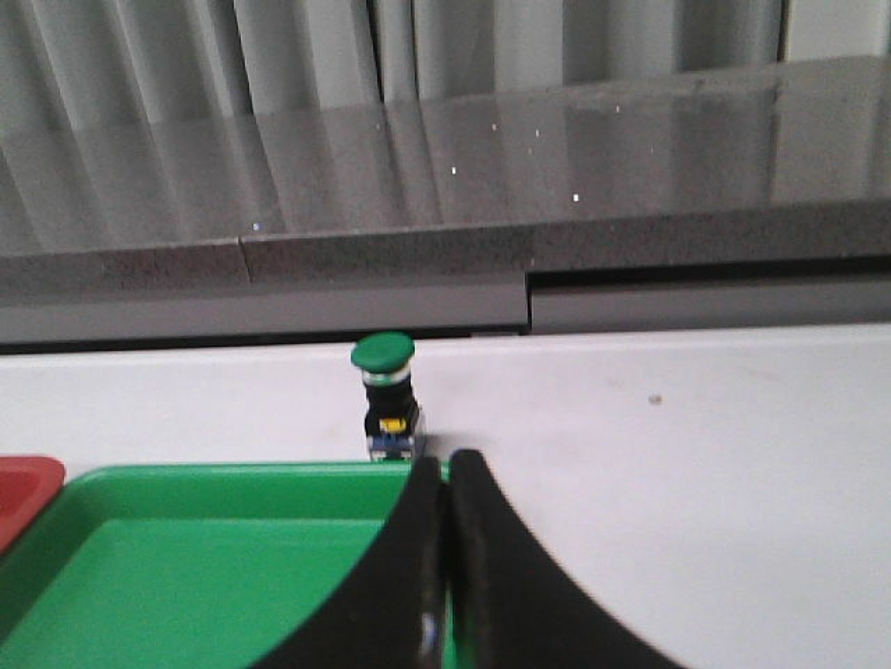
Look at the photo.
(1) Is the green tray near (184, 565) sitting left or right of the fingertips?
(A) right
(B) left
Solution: B
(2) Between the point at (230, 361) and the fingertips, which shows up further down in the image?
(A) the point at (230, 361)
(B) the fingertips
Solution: B
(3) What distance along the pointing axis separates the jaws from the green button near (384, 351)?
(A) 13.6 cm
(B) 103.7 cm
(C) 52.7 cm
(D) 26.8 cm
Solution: D
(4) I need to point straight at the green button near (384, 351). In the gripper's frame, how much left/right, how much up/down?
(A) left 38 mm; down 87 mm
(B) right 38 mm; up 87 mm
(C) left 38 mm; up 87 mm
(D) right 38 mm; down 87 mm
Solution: A
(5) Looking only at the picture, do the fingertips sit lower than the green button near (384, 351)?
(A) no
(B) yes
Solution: B
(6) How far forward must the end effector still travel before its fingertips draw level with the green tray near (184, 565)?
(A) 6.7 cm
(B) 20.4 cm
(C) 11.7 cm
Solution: B
